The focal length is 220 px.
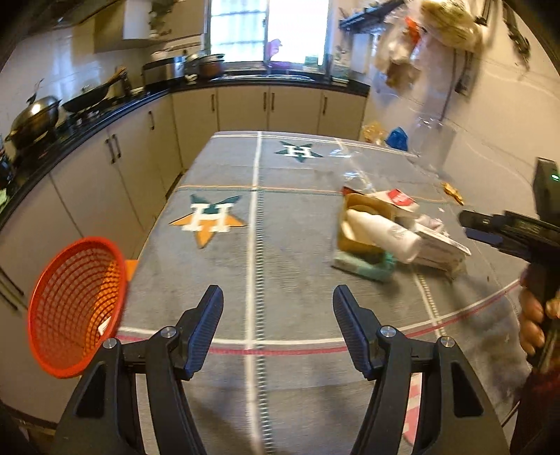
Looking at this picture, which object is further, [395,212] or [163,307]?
[395,212]

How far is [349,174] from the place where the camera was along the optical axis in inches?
15.75

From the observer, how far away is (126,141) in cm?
83.5

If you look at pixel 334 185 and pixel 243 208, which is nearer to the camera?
pixel 243 208

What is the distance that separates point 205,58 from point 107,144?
117.9cm

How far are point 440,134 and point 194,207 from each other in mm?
585

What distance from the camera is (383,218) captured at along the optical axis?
0.680 ft

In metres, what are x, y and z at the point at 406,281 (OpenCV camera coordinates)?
(0.159, 0.060, 0.228)

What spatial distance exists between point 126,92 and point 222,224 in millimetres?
1690

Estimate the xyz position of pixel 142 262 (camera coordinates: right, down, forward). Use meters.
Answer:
(-0.159, 0.035, 0.215)

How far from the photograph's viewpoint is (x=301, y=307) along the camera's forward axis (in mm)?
201

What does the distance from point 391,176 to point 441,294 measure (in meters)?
0.292

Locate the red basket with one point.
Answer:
(75, 308)

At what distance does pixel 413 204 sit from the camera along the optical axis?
25.2 centimetres

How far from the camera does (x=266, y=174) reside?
0.373 meters

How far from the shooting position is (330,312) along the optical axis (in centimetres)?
19.9

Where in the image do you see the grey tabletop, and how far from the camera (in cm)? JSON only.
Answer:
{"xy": [298, 228], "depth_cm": 28.0}

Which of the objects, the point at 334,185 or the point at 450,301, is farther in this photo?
the point at 334,185

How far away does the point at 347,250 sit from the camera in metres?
0.233
